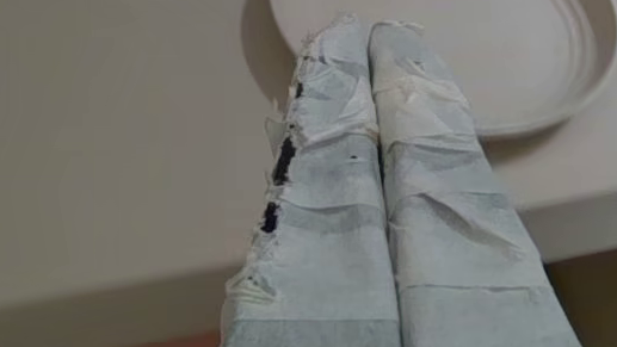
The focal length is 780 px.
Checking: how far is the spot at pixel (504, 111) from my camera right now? Approximately 42.4 cm.
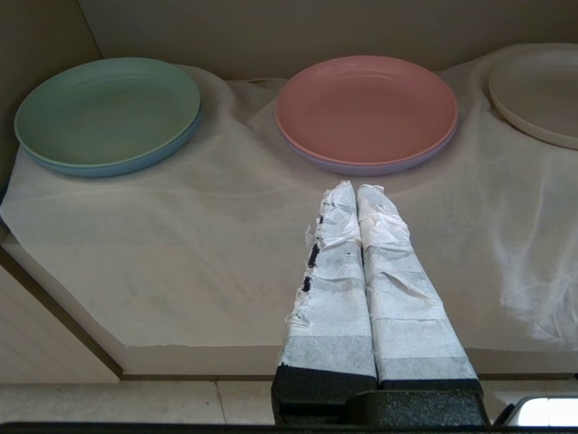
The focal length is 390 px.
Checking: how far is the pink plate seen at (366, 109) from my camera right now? Approximately 46.2 cm.
